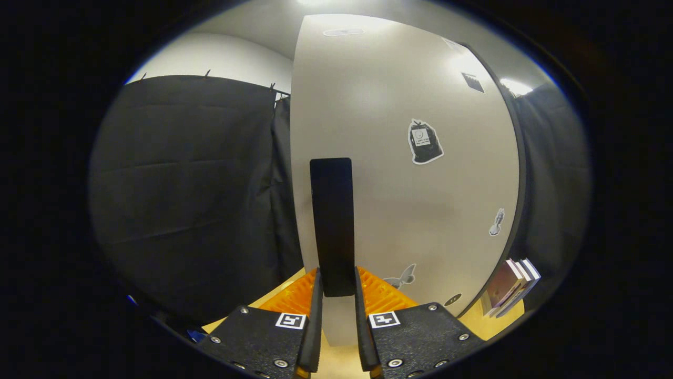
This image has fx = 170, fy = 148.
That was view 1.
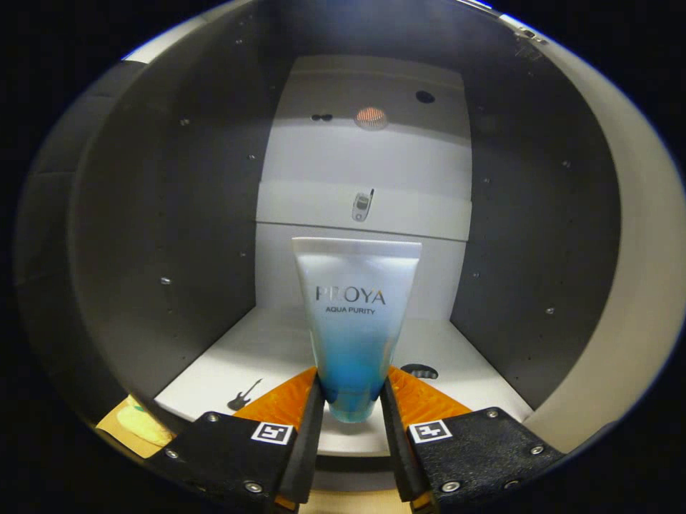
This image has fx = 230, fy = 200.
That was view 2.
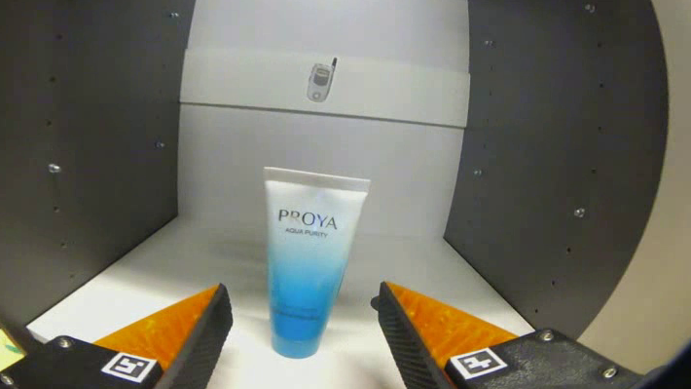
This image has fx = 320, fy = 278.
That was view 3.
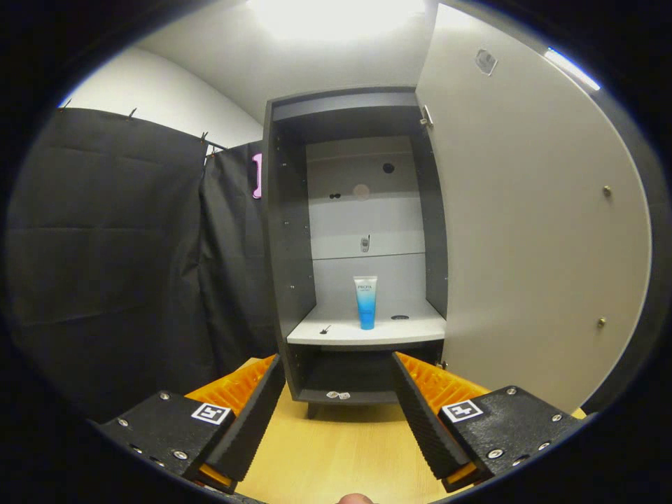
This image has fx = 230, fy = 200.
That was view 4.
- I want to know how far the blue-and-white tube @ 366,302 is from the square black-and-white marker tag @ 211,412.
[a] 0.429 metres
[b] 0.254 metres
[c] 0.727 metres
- [a]
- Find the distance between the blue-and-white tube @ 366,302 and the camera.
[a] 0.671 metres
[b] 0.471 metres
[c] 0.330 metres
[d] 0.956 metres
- [b]
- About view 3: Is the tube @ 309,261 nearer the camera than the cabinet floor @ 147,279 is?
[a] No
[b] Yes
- [b]
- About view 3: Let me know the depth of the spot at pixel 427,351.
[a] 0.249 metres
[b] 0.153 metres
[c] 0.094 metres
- [c]
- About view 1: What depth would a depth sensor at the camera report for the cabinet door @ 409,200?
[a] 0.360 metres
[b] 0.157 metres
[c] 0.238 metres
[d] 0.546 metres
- [b]
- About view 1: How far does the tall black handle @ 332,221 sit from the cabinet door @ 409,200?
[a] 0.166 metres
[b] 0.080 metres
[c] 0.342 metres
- [b]
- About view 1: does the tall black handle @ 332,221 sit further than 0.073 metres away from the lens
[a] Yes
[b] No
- [a]
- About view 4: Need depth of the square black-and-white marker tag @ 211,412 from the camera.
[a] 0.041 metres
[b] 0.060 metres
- [b]
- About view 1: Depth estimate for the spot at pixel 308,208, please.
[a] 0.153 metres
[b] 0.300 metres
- [a]
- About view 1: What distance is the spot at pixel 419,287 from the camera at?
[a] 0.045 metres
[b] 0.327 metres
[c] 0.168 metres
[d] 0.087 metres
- [c]
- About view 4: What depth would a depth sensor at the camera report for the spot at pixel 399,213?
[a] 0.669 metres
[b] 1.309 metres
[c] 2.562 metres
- [a]
